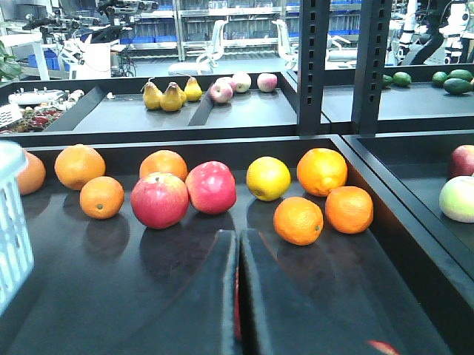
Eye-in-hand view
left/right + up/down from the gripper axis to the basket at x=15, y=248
Left 22.7 cm, down 14.5 cm.

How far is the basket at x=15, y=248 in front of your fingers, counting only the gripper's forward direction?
23.1 cm.

